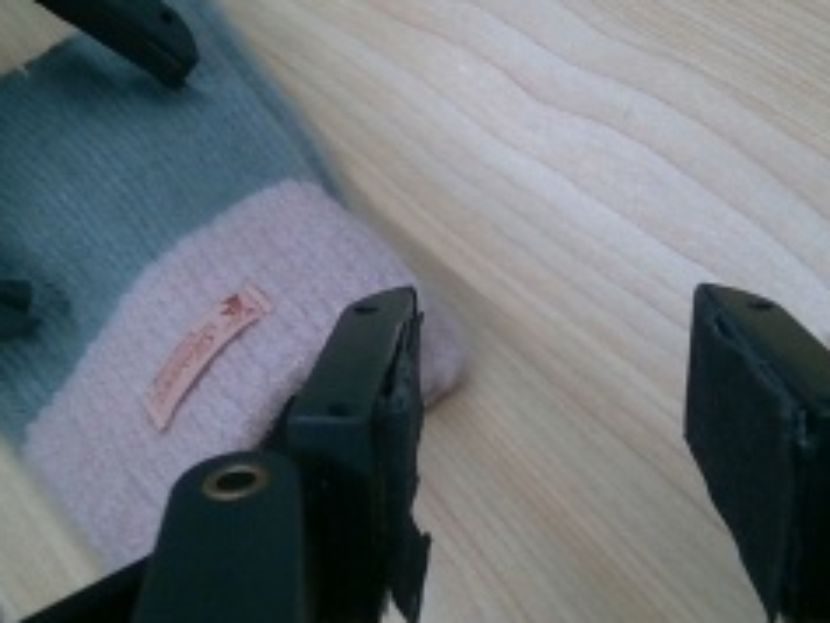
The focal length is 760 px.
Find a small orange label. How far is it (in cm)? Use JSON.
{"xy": [243, 306], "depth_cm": 16.4}
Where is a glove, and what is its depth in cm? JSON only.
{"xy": [120, 190], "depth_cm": 20.2}
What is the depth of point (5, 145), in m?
0.213
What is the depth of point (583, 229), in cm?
18.9
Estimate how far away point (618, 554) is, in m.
0.160
